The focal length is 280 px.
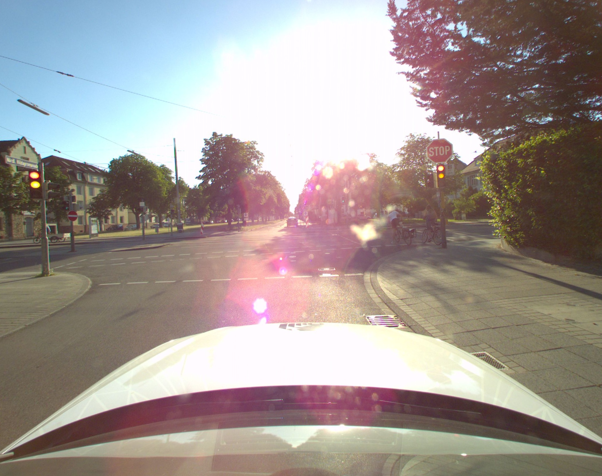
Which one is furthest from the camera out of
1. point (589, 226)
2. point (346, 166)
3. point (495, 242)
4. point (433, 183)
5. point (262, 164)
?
point (262, 164)

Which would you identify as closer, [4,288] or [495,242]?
[4,288]

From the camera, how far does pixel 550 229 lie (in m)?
6.39

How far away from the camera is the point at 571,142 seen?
17.8 feet

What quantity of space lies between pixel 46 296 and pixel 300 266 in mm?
6026

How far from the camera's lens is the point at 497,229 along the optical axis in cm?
902

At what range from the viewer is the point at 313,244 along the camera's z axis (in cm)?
1434

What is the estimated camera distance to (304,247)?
13172mm

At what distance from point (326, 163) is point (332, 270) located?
4180 cm

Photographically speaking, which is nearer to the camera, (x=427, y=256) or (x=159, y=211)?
(x=427, y=256)

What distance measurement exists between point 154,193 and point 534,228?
63053mm

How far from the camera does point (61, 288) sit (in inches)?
259

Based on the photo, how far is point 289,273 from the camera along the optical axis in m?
7.62

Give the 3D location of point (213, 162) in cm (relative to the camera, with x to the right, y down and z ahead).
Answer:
(-1154, -982, 3549)

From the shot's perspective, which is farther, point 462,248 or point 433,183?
point 433,183

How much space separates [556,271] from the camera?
19.0 feet

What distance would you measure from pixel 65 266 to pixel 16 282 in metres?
4.01

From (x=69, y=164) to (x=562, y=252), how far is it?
272 ft

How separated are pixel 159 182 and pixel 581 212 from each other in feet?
208

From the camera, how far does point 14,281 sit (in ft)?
24.4

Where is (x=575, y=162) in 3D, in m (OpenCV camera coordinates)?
(5.44, -1.49, 5.46)

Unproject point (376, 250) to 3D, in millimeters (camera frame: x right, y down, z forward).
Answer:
(3091, 478, 11386)

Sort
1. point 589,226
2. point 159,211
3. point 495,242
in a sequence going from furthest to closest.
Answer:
point 159,211 > point 495,242 > point 589,226
